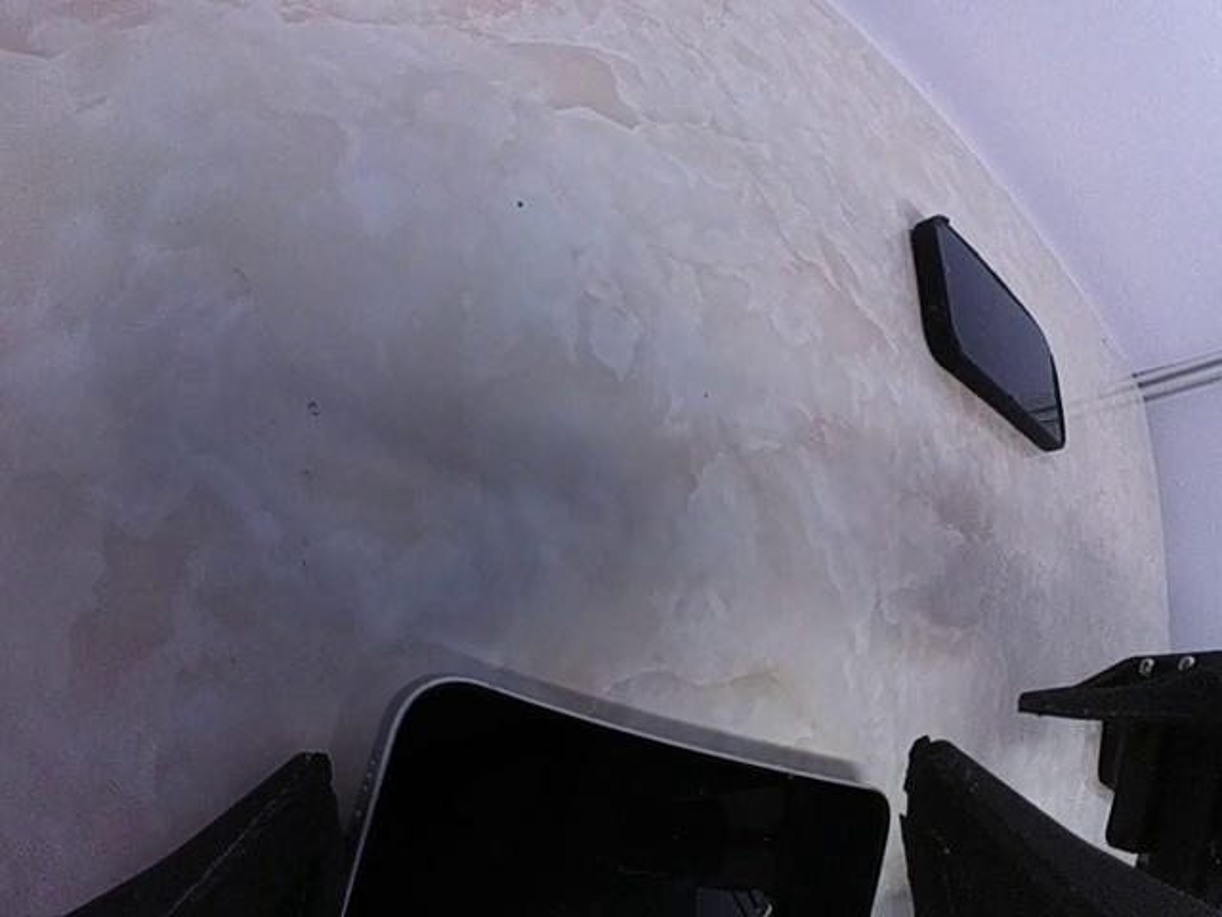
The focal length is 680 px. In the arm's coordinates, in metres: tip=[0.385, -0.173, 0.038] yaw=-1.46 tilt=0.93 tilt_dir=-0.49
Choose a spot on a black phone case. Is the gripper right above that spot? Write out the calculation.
Black phone case: pixel (927, 247)
Where the gripper would land: (534, 769)
Offset right in the image ≈ 0.185 m
Offset up in the image ≈ 0.180 m
Image right, in the arm's axes = (cos(yaw), sin(yaw)) = (cos(-1.46), sin(-1.46)) = (0.111, -0.994)
Image up, in the arm's axes = (-sin(yaw), cos(yaw)) = (0.994, 0.111)
Move = offset right · image right + offset up · image up = 0.185 · (0.111, -0.994) + 0.180 · (0.994, 0.111) = (0.199, -0.164) m
New position = tip + move = (0.385, -0.173) + (0.199, -0.164) = (0.584, -0.337) m
Length of the move = √(0.199² + (-0.164)²) = 0.258 m
Lined up (within 0.02 m)? 0.258 ≥ 0.02, so no
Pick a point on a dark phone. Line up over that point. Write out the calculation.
Dark phone: pixel (982, 335)
Where the gripper would land: (534, 769)
Offset right in the image ≈ 0.214 m
Offset up in the image ≈ 0.143 m
Image right, in the arm's axes = (cos(yaw), sin(yaw)) = (cos(-1.46), sin(-1.46)) = (0.111, -0.994)
Image up, in the arm's axes = (-sin(yaw), cos(yaw)) = (0.994, 0.111)
Move = offset right · image right + offset up · image up = 0.214 · (0.111, -0.994) + 0.143 · (0.994, 0.111) = (0.166, -0.197) m
New position = tip + move = (0.385, -0.173) + (0.166, -0.197) = (0.551, -0.370) m
Length of the move = √(0.166² + (-0.197)²) = 0.258 m
Lined up before moving (within 0.02 m)? 0.258 ≥ 0.02, so no
